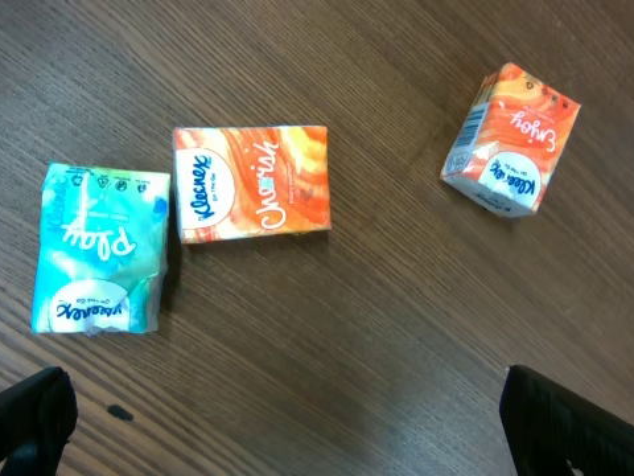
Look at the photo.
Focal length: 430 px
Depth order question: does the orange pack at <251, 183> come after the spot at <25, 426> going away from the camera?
yes
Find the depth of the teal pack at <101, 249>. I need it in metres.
around 0.167 metres
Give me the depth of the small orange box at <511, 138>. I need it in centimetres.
around 24.3 centimetres
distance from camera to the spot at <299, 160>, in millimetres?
around 201 millimetres
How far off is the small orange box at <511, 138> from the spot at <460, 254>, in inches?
around 2.9 inches
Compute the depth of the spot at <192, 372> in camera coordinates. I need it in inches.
around 8.5 inches
